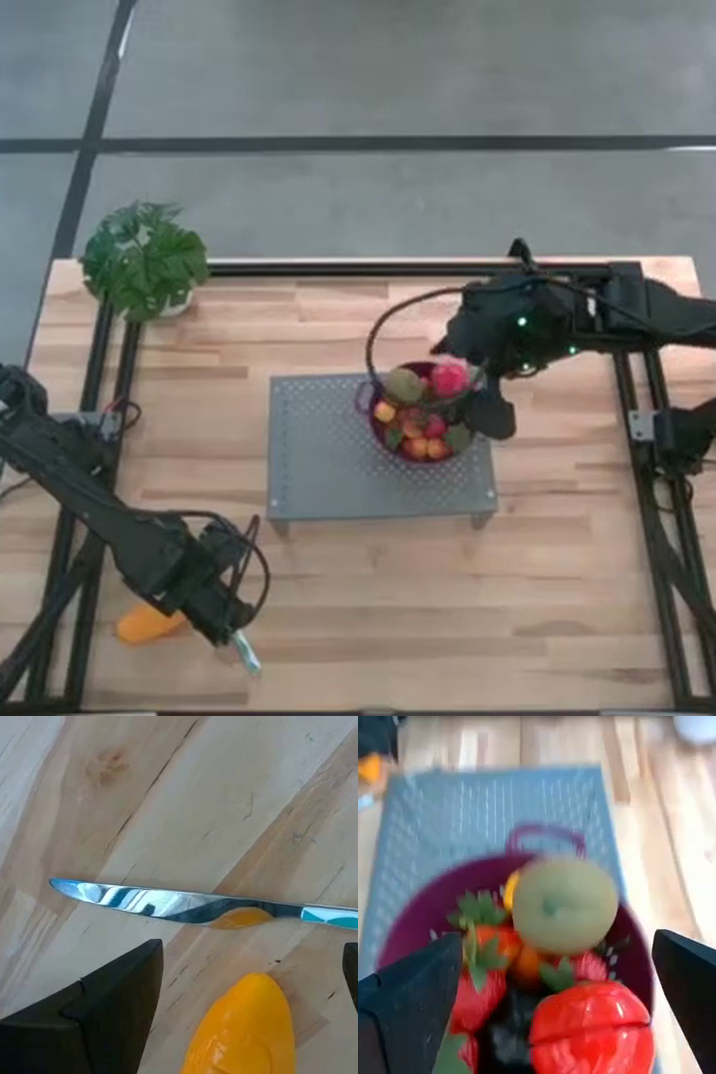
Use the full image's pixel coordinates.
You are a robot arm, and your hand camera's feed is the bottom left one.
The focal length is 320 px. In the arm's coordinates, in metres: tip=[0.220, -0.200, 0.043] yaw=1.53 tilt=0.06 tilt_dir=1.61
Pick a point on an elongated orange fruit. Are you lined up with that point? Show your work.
Elongated orange fruit: at (240, 1026)
Where the gripper would land: (242, 911)
Error right in the picture ≈ -0.004 m
Error up in the picture ≈ -0.034 m
Picture right, in the arm's axes = (cos(yaw), sin(yaw)) = (cos(1.53), sin(1.53)) = (0.041, 0.999)
Picture up, in the arm's axes = (-sin(yaw), cos(yaw)) = (-0.999, 0.041)
Move = error right × picture right + error up × picture up = -0.004 × (0.041, 0.999) + (-0.034) × (-0.999, 0.041) = (0.034, -0.005) m
New position = tip + move = (0.220, -0.200) + (0.034, -0.005) = (0.254, -0.205) m
Length of the move = √(0.034² + (-0.005)²) = 0.034 m
Lined up (within 0.02 m)? 0.034 ≥ 0.02, so no
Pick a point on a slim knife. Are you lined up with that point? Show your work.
Slim knife: at (302, 913)
Where the gripper would land: (242, 911)
Error right in the picture ≈ 0.027 m
Error up in the picture ≈ 0.000 m
Picture right, in the arm's axes = (cos(yaw), sin(yaw)) = (cos(1.53), sin(1.53)) = (0.041, 0.999)
Picture up, in the arm's axes = (-sin(yaw), cos(yaw)) = (-0.999, 0.041)
Move = error right × picture right + error up × picture up = 0.027 × (0.041, 0.999) + 0.000 × (-0.999, 0.041) = (0.001, 0.027) m
New position = tip + move = (0.220, -0.200) + (0.001, 0.027) = (0.221, -0.173) m
Length of the move = √(0.001² + 0.027²) = 0.027 m
Lined up (within 0.02 m)? 0.027 ≥ 0.02, so no
